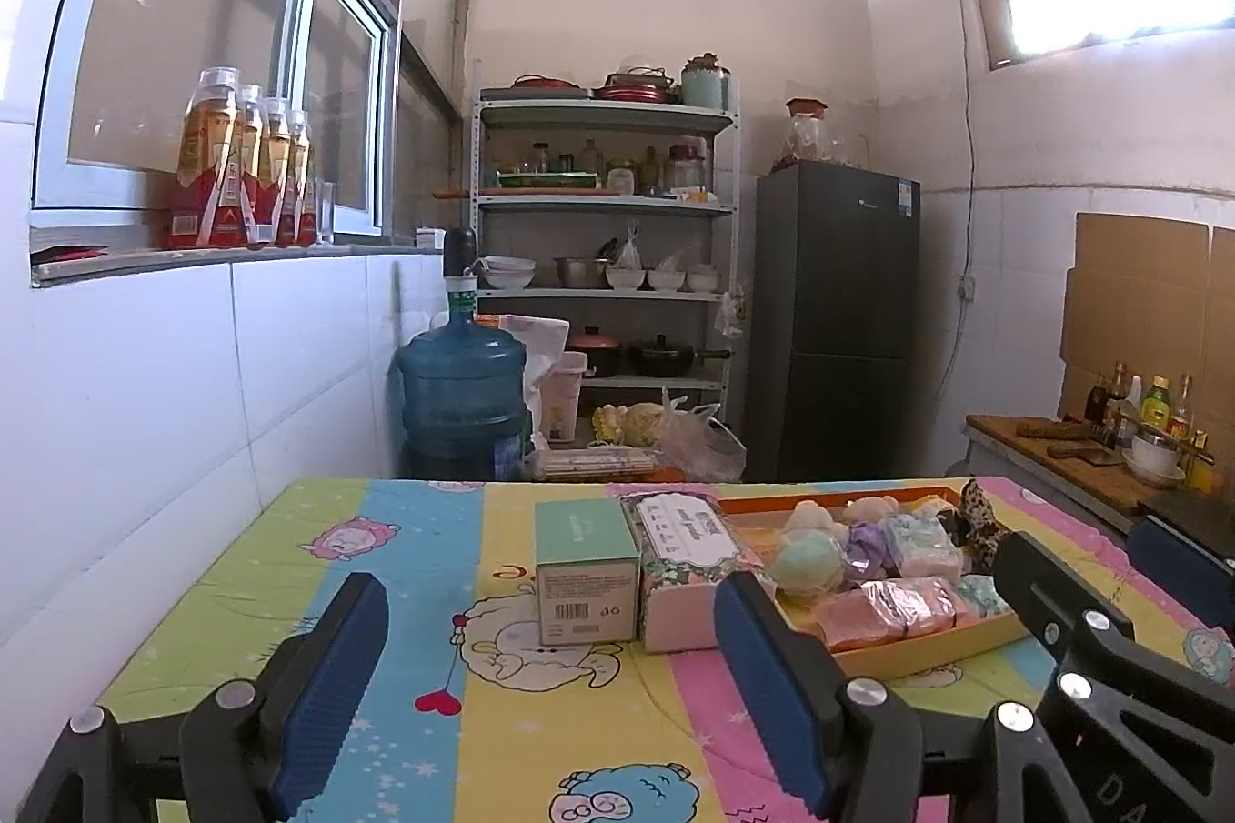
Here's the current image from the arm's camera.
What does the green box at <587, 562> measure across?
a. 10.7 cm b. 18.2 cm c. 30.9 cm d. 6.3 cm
d.
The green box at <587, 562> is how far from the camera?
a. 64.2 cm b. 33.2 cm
b.
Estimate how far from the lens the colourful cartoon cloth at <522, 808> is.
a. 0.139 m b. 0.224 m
b.
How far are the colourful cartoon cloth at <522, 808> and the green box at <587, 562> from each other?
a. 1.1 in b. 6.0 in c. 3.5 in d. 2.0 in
b.
